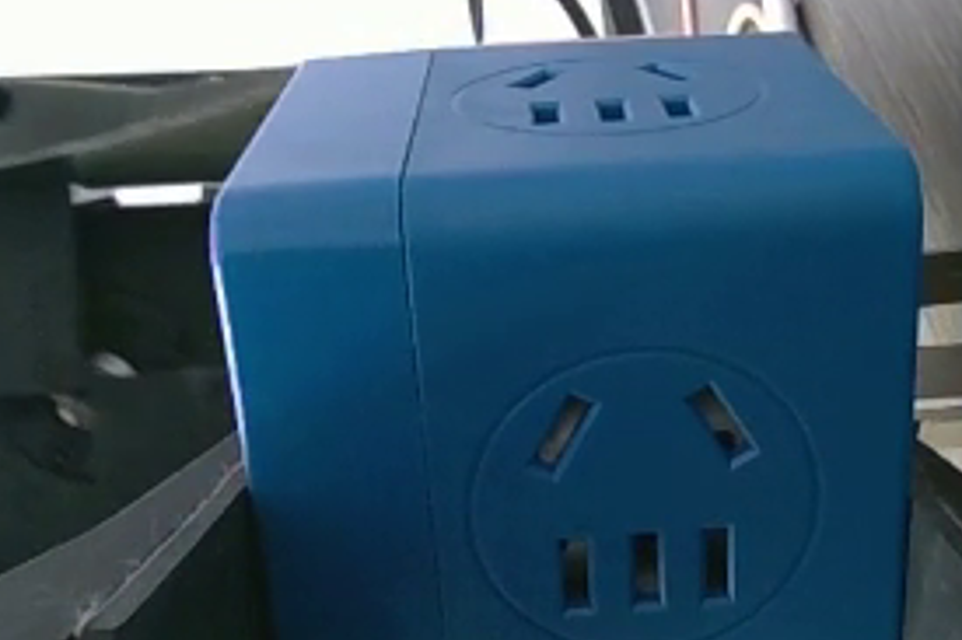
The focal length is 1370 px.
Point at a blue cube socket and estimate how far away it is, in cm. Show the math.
Location: (571, 306)
Endpoints: (243, 421), (910, 373)
Span in the image = sqrt((910 - 243)**2 + (421 - 373)**2) = 669 px
Real span ~ 5.7 cm
Distance = focal length * real span / span in the image = 1370 * 5.7 / 669 = 11.7 cm
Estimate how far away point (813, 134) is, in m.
0.119
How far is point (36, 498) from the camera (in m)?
0.266
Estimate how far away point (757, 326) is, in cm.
11.5
